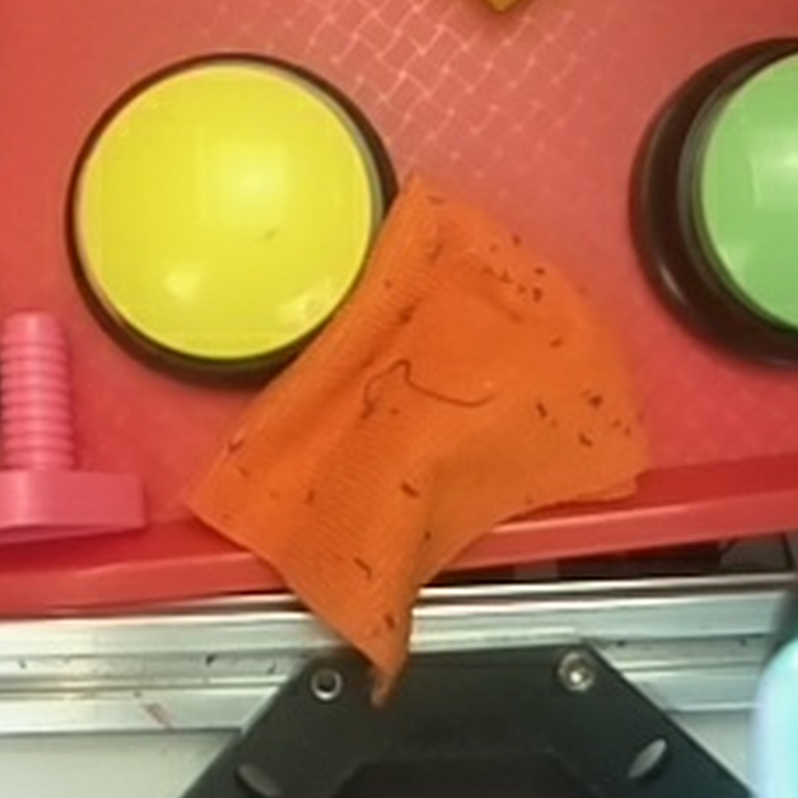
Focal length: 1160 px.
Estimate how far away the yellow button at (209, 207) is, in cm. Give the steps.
True size ≈ 7.5 cm
Edges: (85, 145), (354, 280)
Size in the image = √((354 − 85)² + (280 − 145)²) = 301 px
Distance = focal length × true size / size in the image = 1160 × 7.5 / 301 = 28.9 cm
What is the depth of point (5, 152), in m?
0.32
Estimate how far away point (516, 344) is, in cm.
28.7
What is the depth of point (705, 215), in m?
0.28
